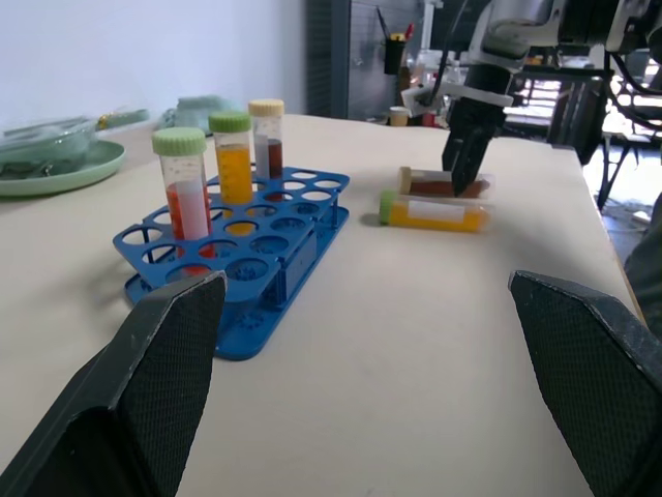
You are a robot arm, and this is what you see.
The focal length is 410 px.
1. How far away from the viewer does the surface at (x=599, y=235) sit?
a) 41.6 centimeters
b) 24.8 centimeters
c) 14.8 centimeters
a)
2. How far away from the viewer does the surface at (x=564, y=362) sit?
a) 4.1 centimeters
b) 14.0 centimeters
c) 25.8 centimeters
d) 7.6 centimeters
d)
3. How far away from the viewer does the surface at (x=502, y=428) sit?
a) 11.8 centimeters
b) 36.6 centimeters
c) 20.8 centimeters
c)
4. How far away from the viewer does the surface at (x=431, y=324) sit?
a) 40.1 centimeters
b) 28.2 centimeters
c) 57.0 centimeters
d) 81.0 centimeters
b)
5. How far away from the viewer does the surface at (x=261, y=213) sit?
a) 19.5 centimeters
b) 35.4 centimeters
b)
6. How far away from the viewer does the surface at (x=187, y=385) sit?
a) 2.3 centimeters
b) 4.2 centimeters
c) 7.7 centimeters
c)
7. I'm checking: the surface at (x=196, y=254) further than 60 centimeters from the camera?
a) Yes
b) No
b)
